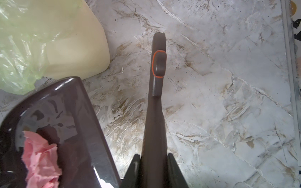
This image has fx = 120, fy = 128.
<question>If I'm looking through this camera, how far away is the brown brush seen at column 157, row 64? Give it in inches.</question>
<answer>It's 5.5 inches away.</answer>
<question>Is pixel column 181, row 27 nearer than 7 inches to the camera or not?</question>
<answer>No.</answer>
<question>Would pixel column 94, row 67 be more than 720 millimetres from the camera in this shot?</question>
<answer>No.</answer>
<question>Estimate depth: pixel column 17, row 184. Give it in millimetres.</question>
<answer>About 165 millimetres from the camera.</answer>
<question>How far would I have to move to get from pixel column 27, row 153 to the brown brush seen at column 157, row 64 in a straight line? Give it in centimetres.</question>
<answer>Just about 19.5 centimetres.</answer>
